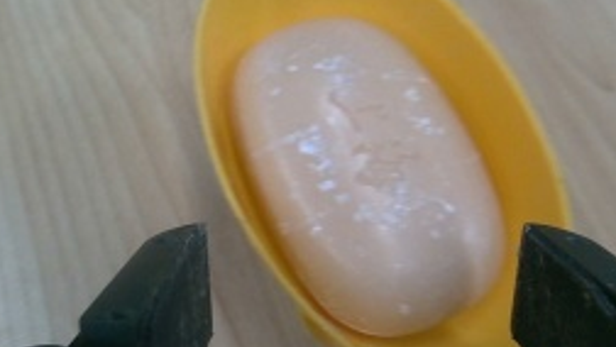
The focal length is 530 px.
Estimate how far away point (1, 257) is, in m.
0.17
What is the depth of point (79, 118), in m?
0.19
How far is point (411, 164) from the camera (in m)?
0.13
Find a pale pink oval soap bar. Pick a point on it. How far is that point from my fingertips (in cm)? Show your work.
Where the fingertips would meet: pixel (363, 265), depth ≈ 11.2 cm
Pale pink oval soap bar: pixel (355, 145), depth ≈ 12.7 cm
Forward = object depth - fingertip depth = 12.7 - 11.2 = 1.5 cm
Right of the fingertips ≈ -0.1 cm
Down from the fingertips ≈ -2.8 cm
Distance = √(forward² + right² + down²) = √(1.5² + (-0.1)² + (-2.8)²) = 3.2 cm
